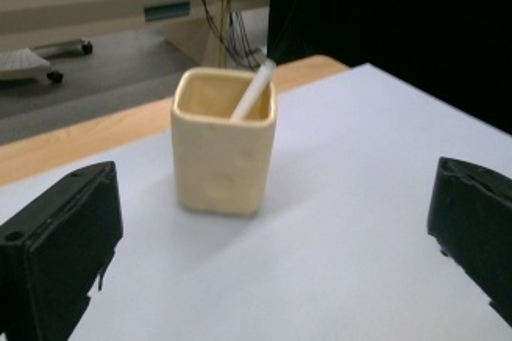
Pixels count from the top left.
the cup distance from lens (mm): 258
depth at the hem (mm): not in this picture
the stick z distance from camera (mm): 298
